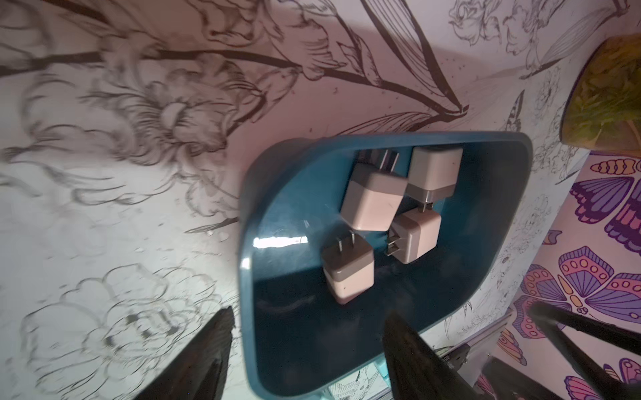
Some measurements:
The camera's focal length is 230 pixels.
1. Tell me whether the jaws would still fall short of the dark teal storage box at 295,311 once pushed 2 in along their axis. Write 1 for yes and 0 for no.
1
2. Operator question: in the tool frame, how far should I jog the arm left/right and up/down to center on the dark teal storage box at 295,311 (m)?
left 0.013 m, down 0.088 m
